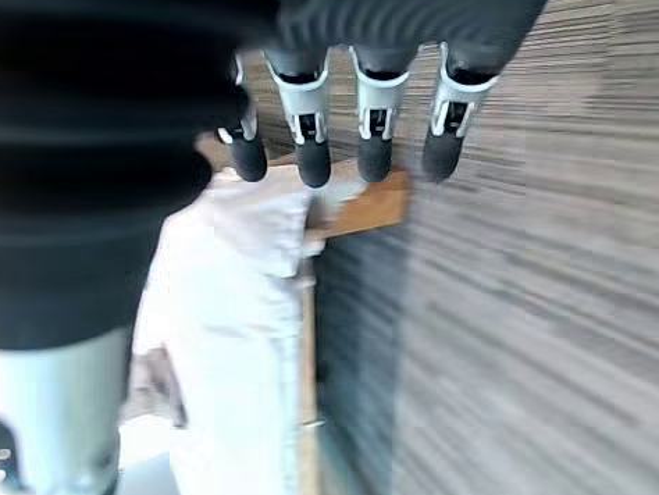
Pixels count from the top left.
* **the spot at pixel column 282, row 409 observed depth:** 0.978 m
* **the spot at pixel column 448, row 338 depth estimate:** 1.001 m
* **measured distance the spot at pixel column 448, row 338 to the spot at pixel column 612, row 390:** 0.349 m
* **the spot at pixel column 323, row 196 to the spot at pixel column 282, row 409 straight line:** 0.483 m
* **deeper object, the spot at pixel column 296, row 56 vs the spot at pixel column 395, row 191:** the spot at pixel column 395, row 191
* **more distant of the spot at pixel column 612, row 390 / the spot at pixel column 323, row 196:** the spot at pixel column 323, row 196
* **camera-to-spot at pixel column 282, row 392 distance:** 0.967 m
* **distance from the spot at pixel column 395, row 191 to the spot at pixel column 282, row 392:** 0.510 m
